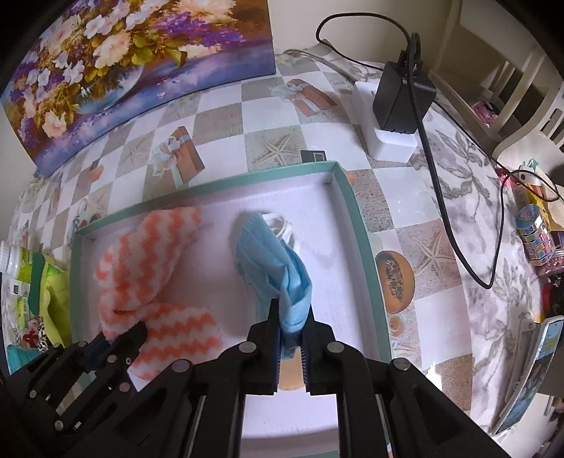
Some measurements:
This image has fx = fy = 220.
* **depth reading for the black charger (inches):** 5.0
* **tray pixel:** x=356, y=225
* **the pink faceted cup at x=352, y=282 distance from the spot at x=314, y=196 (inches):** No pink faceted cup visible
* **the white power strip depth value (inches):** 6.9
